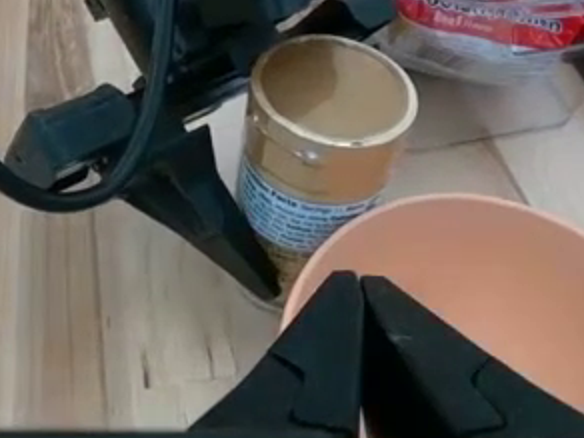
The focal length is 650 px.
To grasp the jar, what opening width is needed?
about 52 mm

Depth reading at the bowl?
about 263 mm

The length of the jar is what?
about 86 mm

